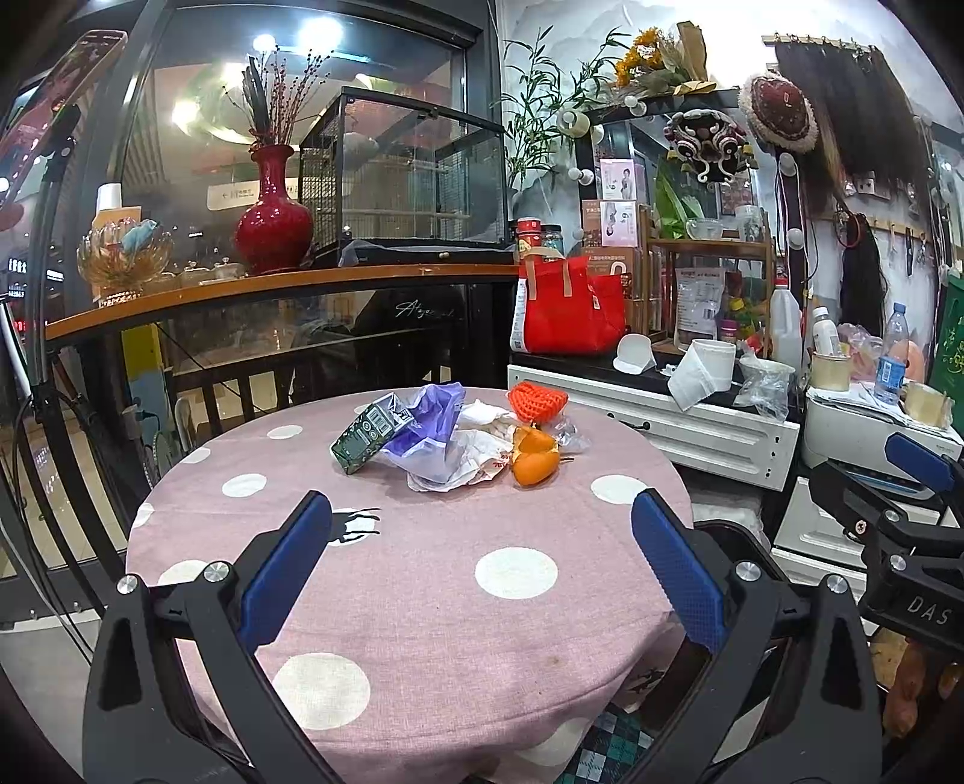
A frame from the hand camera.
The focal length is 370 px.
* **range to the round pink polka-dot table near 422,603 (m):** 0.260
* **the green carton near 368,433 or the red bag near 573,308 in front:** green carton
* **the red bag near 573,308 measured width (m):** 0.309
* **depth to the purple plastic bag near 428,423 (m):** 0.435
* **the red vase near 272,218 distance from viewpoint (m):** 0.781
